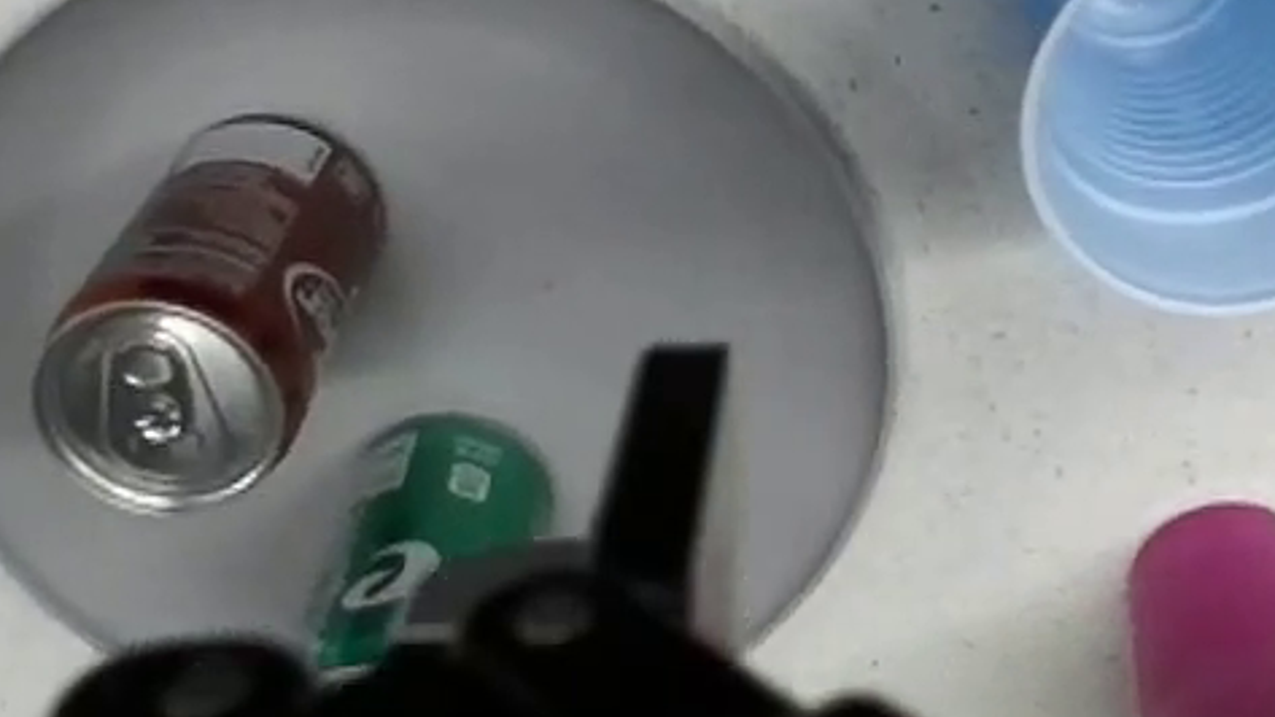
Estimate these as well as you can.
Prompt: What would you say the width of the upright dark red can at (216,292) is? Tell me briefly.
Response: Somewhere near 54 millimetres.

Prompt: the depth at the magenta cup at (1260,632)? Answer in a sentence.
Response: The depth is 522 millimetres.

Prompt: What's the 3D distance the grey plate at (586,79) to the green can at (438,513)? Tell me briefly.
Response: Roughly 119 millimetres.

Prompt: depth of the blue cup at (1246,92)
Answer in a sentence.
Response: The depth is 475 millimetres.

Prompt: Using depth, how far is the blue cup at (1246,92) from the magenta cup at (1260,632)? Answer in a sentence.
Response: The distance is about 149 millimetres.

